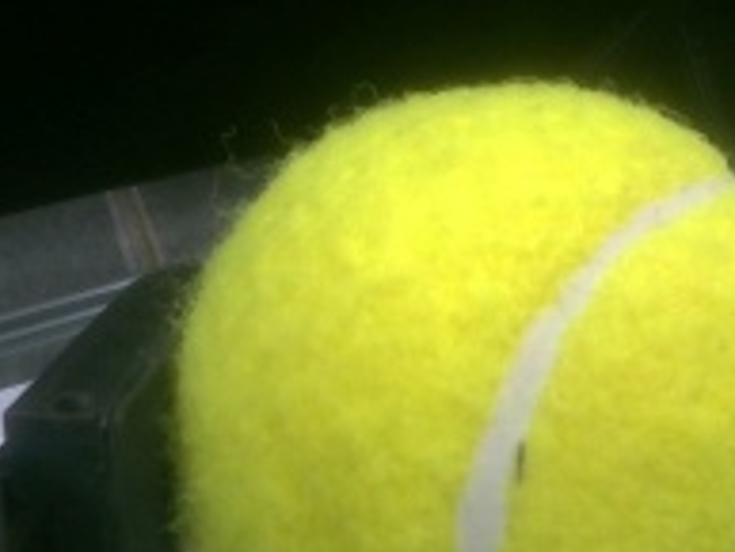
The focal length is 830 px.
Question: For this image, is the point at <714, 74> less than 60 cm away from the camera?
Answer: no

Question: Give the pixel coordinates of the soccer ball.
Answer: soccer ball not visible

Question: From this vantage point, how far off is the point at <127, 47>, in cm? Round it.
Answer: 118

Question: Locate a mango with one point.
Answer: not found

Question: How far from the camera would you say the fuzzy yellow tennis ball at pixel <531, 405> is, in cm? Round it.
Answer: 6

